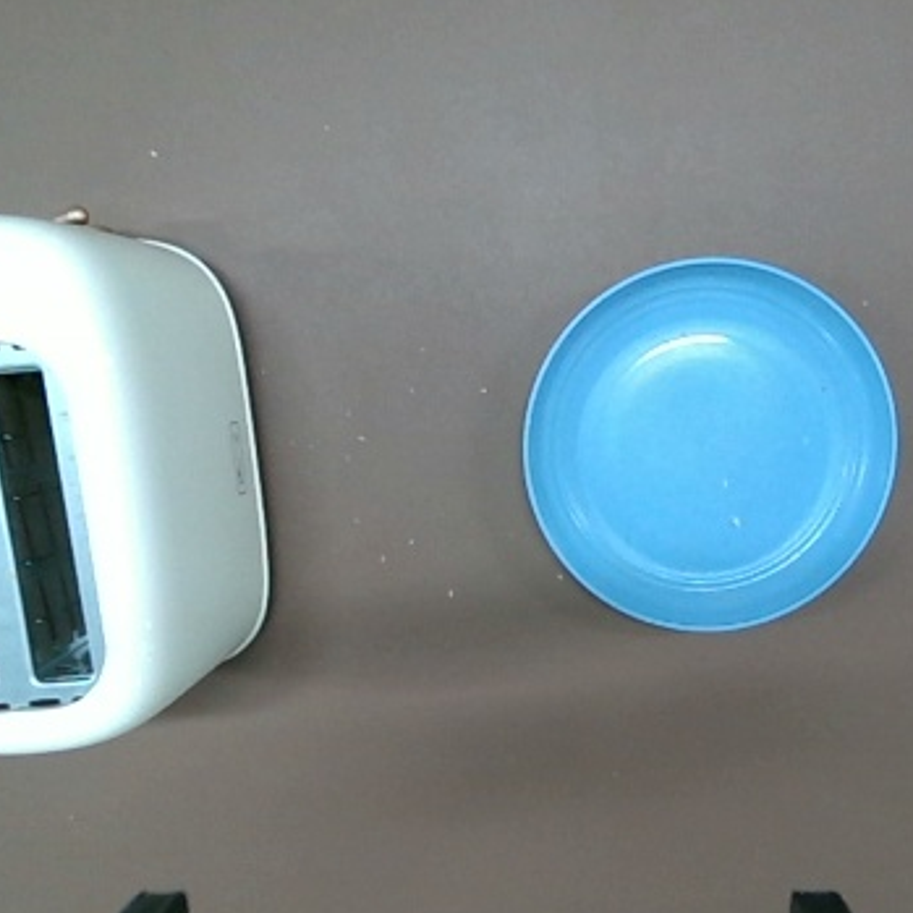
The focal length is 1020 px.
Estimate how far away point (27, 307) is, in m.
0.39
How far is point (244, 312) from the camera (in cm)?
55.2
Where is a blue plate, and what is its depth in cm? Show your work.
Position in the image: (710, 412)
Edge pixels: (524, 444), (895, 444)
Apparent span = 895 - 524 = 371 px
True span ≈ 19.9 cm
Depth = focal length · true span / apparent span = 1020 · 19.9 / 371 = 54.7 cm
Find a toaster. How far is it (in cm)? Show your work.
Position in the image: (30, 385)
Edge pixels: (3, 218), (78, 743)
Apparent span = √((78 - 3)² + (743 - 218)²) = 530 px
True span ≈ 21.4 cm
Depth = focal length · true span / apparent span = 1020 · 21.4 / 530 = 41.2 cm
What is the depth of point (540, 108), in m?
0.53
